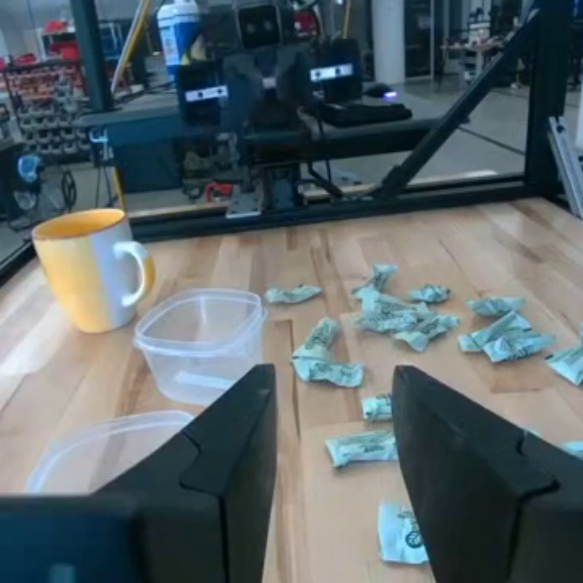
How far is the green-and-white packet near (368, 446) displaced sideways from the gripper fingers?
3.0 centimeters to the right

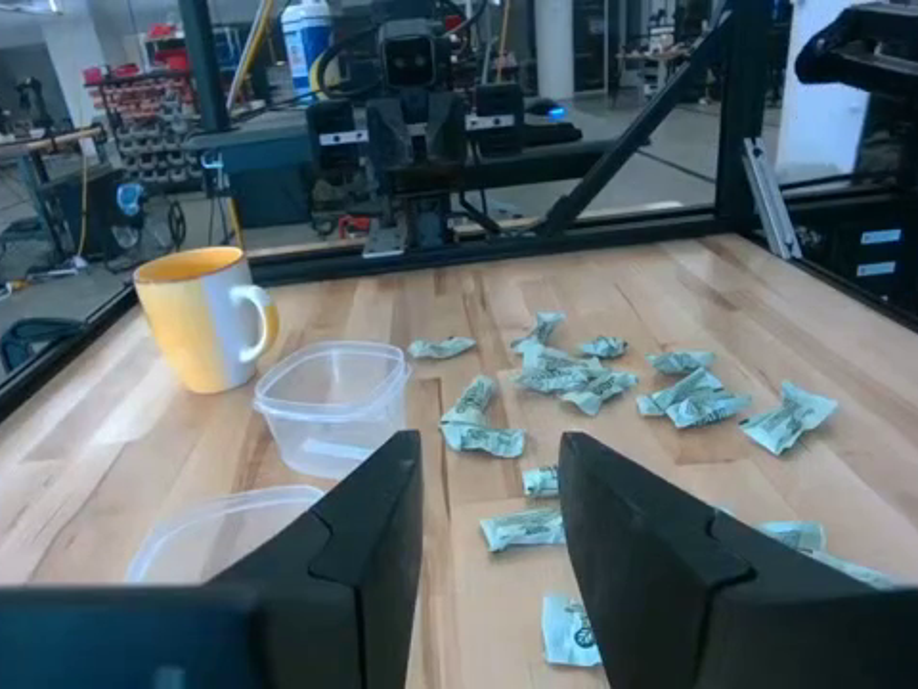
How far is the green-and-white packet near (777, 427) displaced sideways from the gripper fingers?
15.3 centimeters to the right

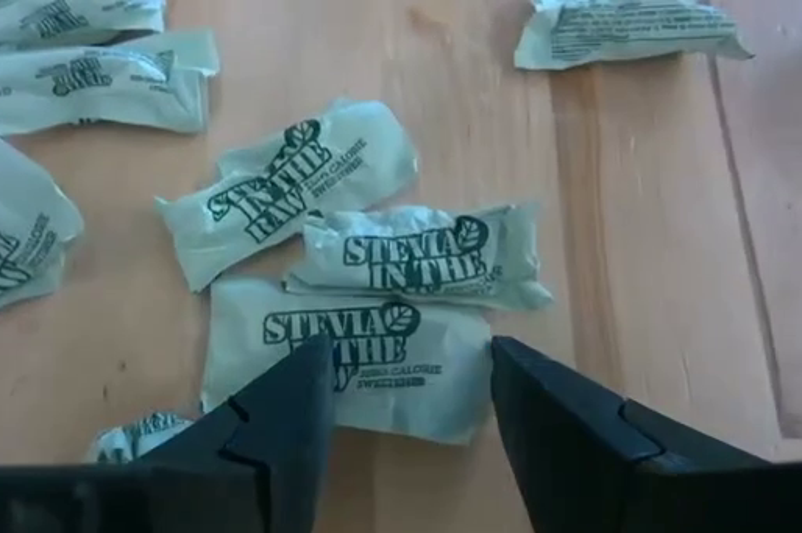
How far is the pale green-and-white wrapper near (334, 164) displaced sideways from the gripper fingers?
2.0 centimeters to the left

